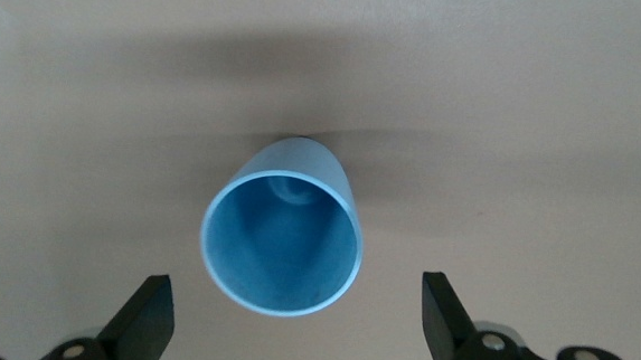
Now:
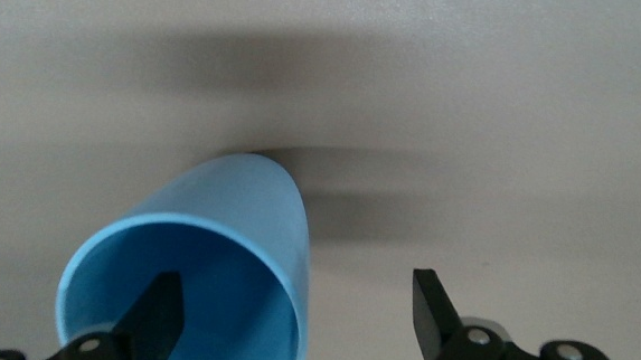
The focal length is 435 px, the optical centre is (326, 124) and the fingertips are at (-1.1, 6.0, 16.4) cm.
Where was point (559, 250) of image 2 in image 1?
[539, 200]
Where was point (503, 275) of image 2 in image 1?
[494, 221]
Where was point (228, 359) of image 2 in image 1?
[303, 275]
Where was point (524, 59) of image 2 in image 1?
[510, 48]
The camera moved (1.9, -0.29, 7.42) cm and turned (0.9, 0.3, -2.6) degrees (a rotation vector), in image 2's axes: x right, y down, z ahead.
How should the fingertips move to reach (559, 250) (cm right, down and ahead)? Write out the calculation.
Match in image 1: (539, 200)
Lens distortion: small
Corrected for the turn = (539, 200) rotated by (-0.9, -0.3, 2.6) degrees = (533, 216)
Shift in y = 216 - 250 = -34 px
Pixels from centre = 216 - 124 = 92 px
Depth = (focal length · move down - pixels from centre · move ahead) / shift = (435 · (-0.29) - 92 · 7.42) / (-34) = (-126.15 - 682.64) / (-34) = -808.79 / (-34) = 23.8 cm
Right of the camera ≈ 12.9 cm
Down from the camera ≈ 7.0 cm
Offset = (right, down, depth) - fingertips = (12.9, 7.0, 23.8) - (-1.1, 6.0, 16.4) = (14.0, 1.0, 7.4) cm
Is that point where the fingertips would close? no
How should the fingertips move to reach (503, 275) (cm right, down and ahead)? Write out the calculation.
Match in image 1: (494, 221)
Lens distortion: small
Corrected for the turn = (494, 221) rotated by (-0.9, -0.3, 2.6) degrees = (487, 235)
Shift in y = 235 - 275 = -40 px
Pixels from centre = 235 - 124 = 111 px
Depth = (focal length · move down - pixels from centre · move ahead) / shift = (435 · (-0.29) - 111 · 7.42) / (-40) = (-126.15 - 823.62) / (-40) = -949.77 / (-40) = 23.7 cm
Right of the camera ≈ 9.8 cm
Down from the camera ≈ 8.4 cm
Offset = (right, down, depth) - fingertips = (9.8, 8.4, 23.7) - (-1.1, 6.0, 16.4) = (10.9, 2.4, 7.3) cm
Is that point where the fingertips would close? no
